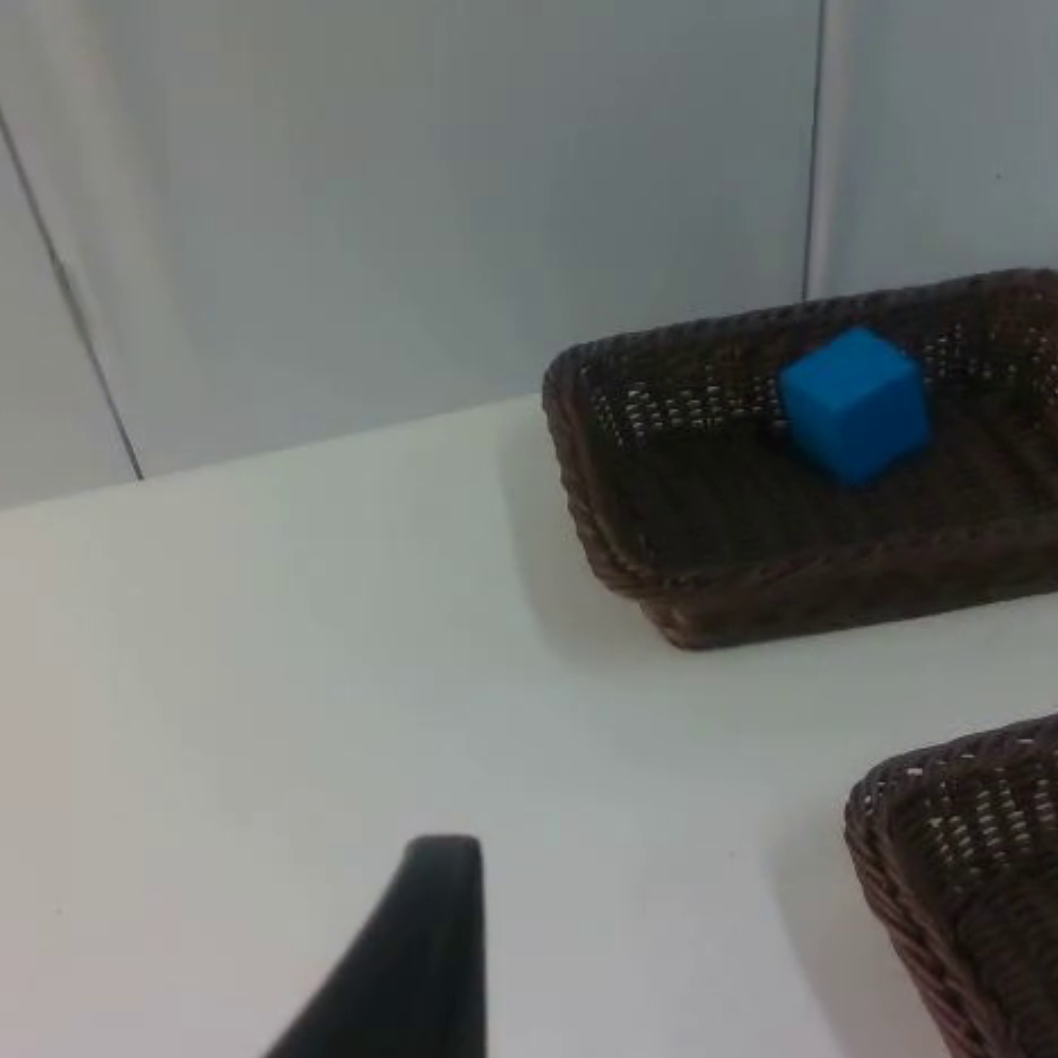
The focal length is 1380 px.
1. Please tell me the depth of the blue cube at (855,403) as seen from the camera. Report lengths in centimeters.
About 67.1 cm
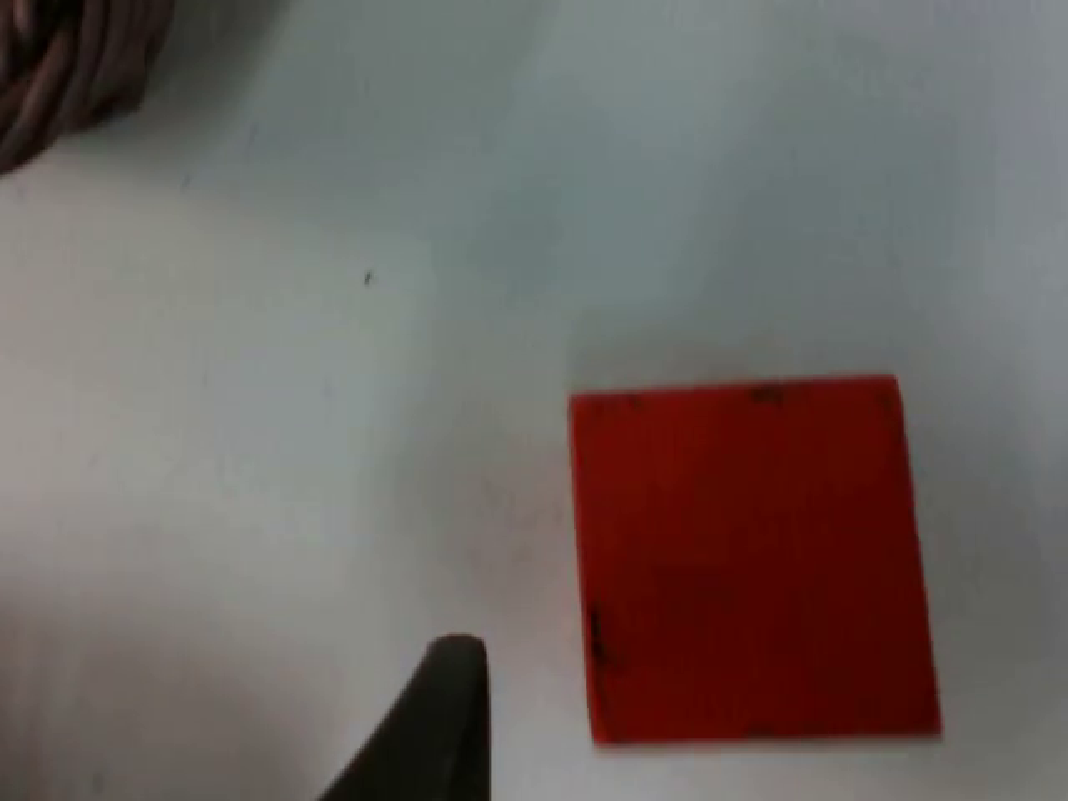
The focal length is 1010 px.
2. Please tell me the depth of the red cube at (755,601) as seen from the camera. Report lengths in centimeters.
About 15.0 cm
